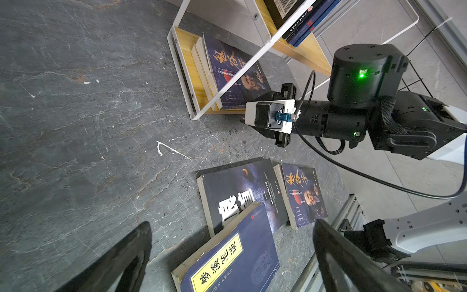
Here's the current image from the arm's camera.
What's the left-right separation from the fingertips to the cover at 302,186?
20.3cm right.

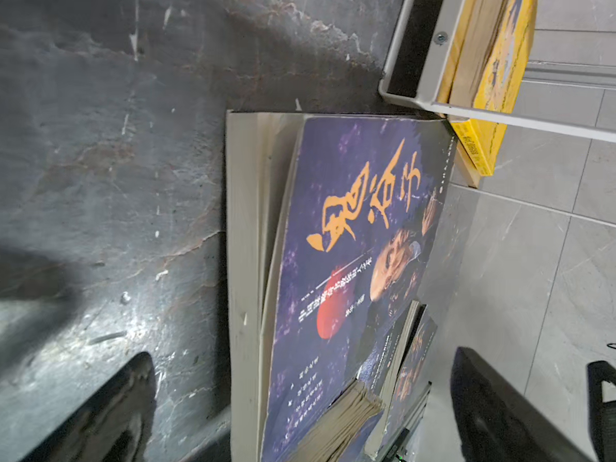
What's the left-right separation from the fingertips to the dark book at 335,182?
1.2cm right.

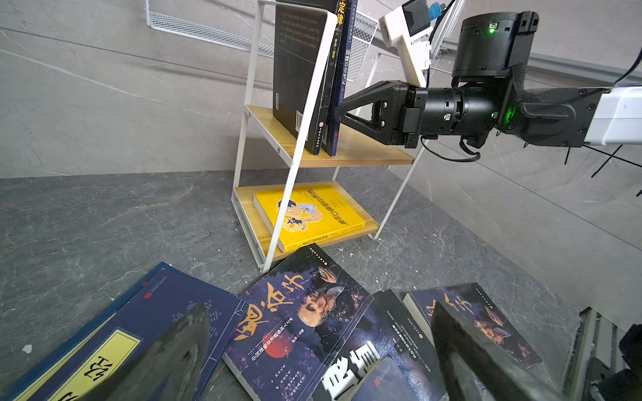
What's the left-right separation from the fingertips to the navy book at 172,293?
19.5cm left.

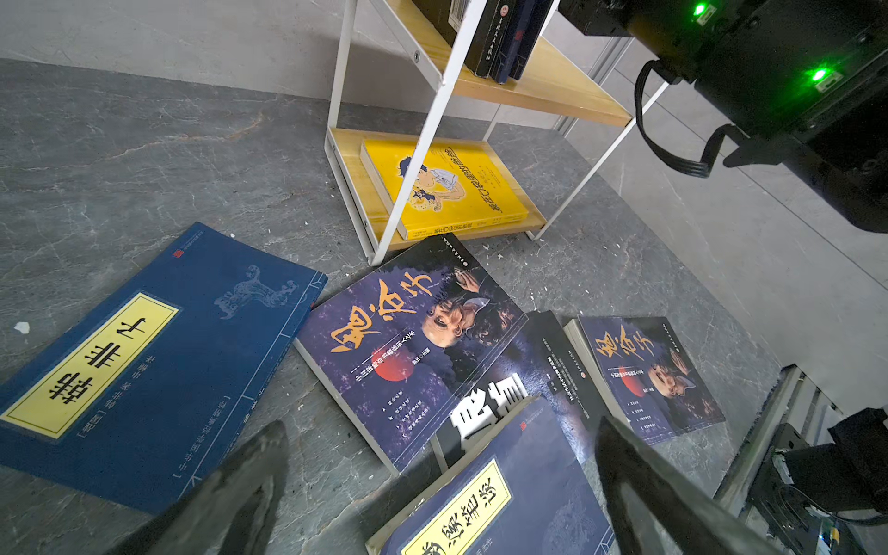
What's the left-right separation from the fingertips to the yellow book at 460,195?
2.4cm right.

